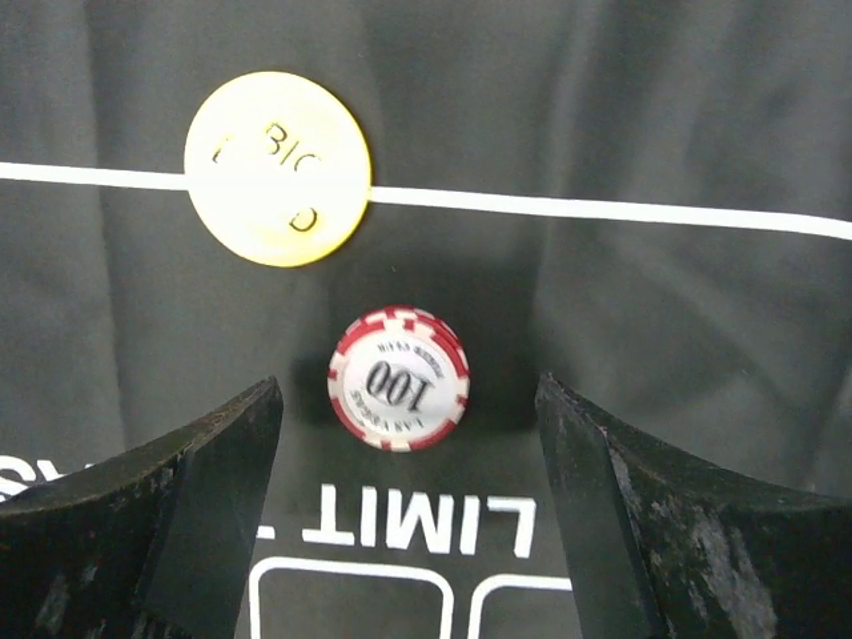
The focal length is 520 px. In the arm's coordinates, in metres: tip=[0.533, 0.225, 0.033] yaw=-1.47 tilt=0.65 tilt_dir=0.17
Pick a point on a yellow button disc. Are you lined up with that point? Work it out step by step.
Yellow button disc: pixel (276, 169)
Going straight down, the gripper lands at: (408, 389)
Offset right in the picture: about -0.036 m
Offset up in the picture: about 0.062 m
Picture right, in the arm's axes = (cos(yaw), sin(yaw)) = (cos(-1.47), sin(-1.47)) = (0.101, -0.995)
Picture up, in the arm's axes = (-sin(yaw), cos(yaw)) = (0.995, 0.101)
Move = offset right * picture right + offset up * picture up = -0.036 * (0.101, -0.995) + 0.062 * (0.995, 0.101) = (0.058, 0.042) m
Target = tip + move = (0.533, 0.225) + (0.058, 0.042) = (0.591, 0.267) m
Distance to move = sqrt(0.058^2 + 0.042^2) = 0.072 m
Lined up (within 0.02 m)? 0.072 >= 0.02, so no
